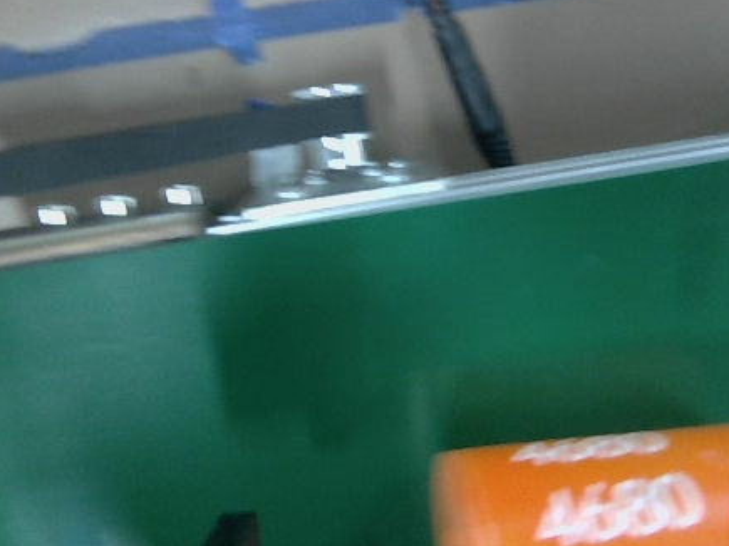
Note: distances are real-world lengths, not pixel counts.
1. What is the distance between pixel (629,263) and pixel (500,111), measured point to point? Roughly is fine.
Around 8cm.
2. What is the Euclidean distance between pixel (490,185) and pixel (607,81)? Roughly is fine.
About 9cm apart.
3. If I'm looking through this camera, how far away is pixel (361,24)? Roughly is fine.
Pixel (361,24) sits about 24cm away.
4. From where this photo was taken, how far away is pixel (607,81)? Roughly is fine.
The depth is 24cm.
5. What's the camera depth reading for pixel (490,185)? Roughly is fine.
About 18cm from the camera.
